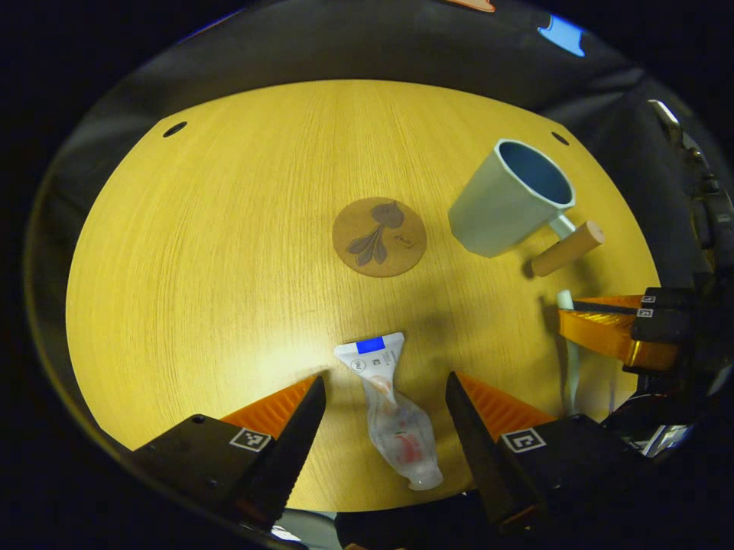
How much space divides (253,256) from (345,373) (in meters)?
0.14

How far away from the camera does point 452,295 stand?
204 millimetres

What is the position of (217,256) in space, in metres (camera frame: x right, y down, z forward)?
(-0.138, -0.020, 0.194)

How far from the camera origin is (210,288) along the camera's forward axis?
184mm

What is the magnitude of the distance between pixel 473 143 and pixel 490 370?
13.73 inches

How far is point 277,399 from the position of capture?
107mm

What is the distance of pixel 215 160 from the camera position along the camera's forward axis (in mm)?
235

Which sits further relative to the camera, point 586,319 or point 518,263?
point 518,263

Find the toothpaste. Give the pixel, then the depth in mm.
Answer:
[389,409], 143 mm

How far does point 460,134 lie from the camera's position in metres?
0.30

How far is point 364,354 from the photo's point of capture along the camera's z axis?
0.16m

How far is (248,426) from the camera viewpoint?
7.7cm

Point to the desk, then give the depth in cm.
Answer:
(221, 252), 19.6 cm

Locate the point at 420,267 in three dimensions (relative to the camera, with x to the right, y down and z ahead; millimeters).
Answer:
(47, -7, 211)

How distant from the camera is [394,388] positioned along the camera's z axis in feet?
0.51

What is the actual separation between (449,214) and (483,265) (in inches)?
2.64

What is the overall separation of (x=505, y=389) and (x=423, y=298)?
125 millimetres

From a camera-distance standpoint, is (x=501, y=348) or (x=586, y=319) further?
(x=501, y=348)

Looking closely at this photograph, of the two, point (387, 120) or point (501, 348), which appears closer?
point (501, 348)
